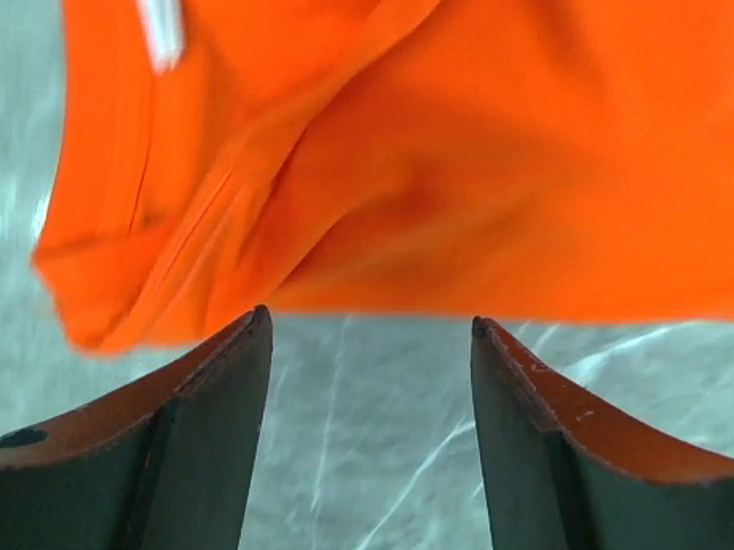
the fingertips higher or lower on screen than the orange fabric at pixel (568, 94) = lower
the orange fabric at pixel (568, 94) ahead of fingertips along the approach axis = 11.3 cm
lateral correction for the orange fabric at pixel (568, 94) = right
